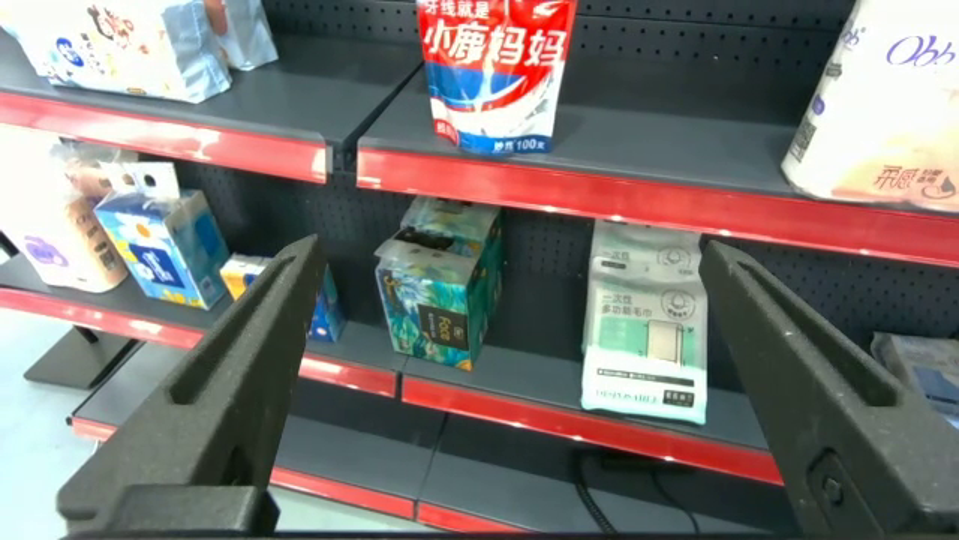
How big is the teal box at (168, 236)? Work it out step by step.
True size ≈ 19.2 cm
Opposite edges: (143, 193), (211, 307)
Size in the image = √((211 - 143)² + (307 - 193)²) = 133 px
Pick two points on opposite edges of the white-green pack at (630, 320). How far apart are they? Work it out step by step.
True size ≈ 16.8 cm
Opposite edges: (586, 318), (706, 326)
Size in the image = √((706 - 586)² + (326 - 318)²) = 120 px
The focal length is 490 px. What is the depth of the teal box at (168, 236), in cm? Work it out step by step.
Distance from the camera = focal length · true size / size in the image = 490 · 19.2 / 133 = 70.7 cm
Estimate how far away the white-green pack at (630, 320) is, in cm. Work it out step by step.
Distance from the camera = focal length · true size / size in the image = 490 · 16.8 / 120 = 68.6 cm
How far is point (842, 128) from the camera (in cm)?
38.1
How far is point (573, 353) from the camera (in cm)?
75.9
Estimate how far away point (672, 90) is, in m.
0.569
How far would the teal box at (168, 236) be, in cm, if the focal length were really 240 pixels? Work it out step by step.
Distance from the camera = focal length · true size / size in the image = 240 · 19.2 / 133 = 34.6 cm
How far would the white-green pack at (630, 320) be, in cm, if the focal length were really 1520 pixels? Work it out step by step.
Distance from the camera = focal length · true size / size in the image = 1520 · 16.8 / 120 = 212.8 cm
